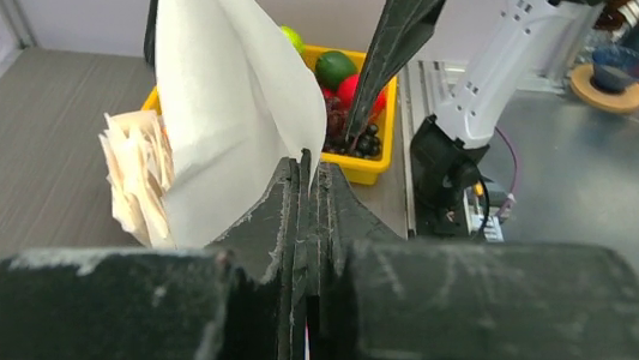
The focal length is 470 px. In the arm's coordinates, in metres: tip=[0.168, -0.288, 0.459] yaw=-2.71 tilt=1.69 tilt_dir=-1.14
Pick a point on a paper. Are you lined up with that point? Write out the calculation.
Paper: at (241, 99)
Spot straight below the gripper: below the image
Offset right in the image ~ -0.024 m
Offset up in the image ~ 0.023 m
Image right, in the arm's axes = (cos(yaw), sin(yaw)) = (cos(-2.71), sin(-2.71)) = (-0.908, -0.418)
Image up, in the arm's axes = (-sin(yaw), cos(yaw)) = (0.418, -0.908)
Move = offset right * image right + offset up * image up = -0.024 * (-0.908, -0.418) + 0.023 * (0.418, -0.908) = (0.031, -0.011) m
New position = tip + move = (0.168, -0.288) + (0.031, -0.011) = (0.199, -0.299) m
Distance to move = sqrt(0.031**2 + (-0.011)**2) = 0.033 m
Lined up (within 0.02 m)? 0.033 >= 0.02, so no
